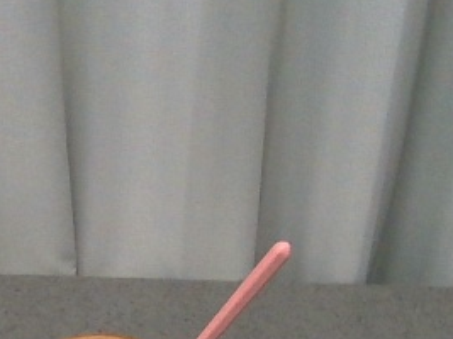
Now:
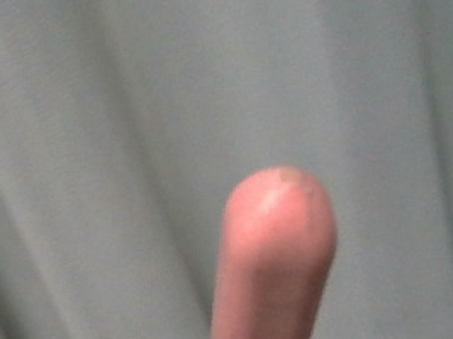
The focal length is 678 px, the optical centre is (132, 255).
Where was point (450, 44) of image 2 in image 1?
out of view
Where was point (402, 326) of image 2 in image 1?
[212, 163]
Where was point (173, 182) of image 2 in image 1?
out of view
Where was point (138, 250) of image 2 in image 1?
[29, 18]
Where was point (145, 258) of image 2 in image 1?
[32, 28]
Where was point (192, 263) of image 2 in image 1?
[68, 59]
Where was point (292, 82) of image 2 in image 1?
out of view
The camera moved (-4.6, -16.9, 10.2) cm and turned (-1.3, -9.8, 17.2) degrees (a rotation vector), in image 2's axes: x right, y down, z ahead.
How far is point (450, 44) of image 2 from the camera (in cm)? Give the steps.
Same point in image 1: out of view, so can't triangulate
Estimated depth ≈ 38.6 cm
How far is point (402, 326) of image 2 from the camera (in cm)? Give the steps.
Same point in image 1: (212, 163)
Lens distortion: small
Corrected for the turn = (212, 163) rotated by (1.3, 9.8, -17.2) degrees = (297, 106)
Shift in y = 106 − 326 = -220 px
Pixels from centre = 106 − 255 = -149 px
Depth = (focal length × move down − pixels from centre × move ahead) ÷ shift = (678 × (-16.9) − (-149) × 10.2) ÷ (-220) = (-11458.2 − (-1519.8)) ÷ (-220) = -9938.4 ÷ (-220) = 45.2 cm
